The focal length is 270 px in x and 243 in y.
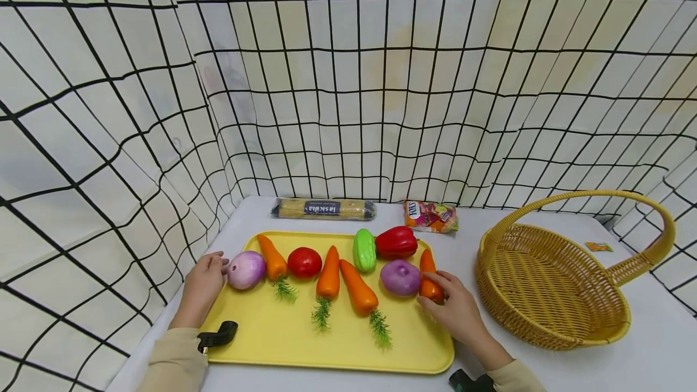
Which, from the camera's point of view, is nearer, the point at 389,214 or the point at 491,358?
the point at 491,358

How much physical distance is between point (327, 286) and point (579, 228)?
0.67 metres

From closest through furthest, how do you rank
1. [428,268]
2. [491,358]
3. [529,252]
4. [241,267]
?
[491,358] → [241,267] → [428,268] → [529,252]

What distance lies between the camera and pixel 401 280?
49.2 cm

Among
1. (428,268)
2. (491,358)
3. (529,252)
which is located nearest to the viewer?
(491,358)

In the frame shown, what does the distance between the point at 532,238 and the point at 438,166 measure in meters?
0.28

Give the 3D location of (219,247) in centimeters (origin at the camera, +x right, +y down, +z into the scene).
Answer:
(-32.0, 13.1, 60.2)

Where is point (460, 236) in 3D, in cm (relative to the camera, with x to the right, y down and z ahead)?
(25.3, 11.5, 67.4)

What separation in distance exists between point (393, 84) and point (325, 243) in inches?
16.45

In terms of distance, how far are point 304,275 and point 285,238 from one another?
0.414 feet

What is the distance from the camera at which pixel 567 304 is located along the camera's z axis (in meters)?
0.51

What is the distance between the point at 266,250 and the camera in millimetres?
566

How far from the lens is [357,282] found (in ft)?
1.69

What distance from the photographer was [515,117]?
1.882 ft

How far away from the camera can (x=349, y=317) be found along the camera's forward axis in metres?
0.48

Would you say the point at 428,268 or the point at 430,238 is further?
the point at 430,238

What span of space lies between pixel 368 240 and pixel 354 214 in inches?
4.75

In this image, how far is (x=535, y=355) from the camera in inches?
17.58

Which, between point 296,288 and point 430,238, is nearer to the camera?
point 296,288

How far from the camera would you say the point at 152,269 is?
0.44m

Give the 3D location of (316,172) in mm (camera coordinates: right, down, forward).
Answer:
(-122, -71, 727)

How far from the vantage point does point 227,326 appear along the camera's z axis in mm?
440

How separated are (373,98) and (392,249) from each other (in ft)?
1.22
